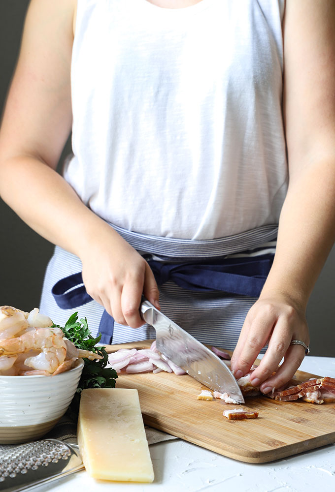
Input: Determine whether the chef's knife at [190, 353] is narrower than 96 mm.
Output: yes
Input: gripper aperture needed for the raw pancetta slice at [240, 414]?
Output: 14 mm
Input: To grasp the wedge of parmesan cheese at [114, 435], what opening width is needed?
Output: 72 mm
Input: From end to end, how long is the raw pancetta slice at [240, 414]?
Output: 42 mm
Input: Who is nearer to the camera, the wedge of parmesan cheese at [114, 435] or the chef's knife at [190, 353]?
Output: the wedge of parmesan cheese
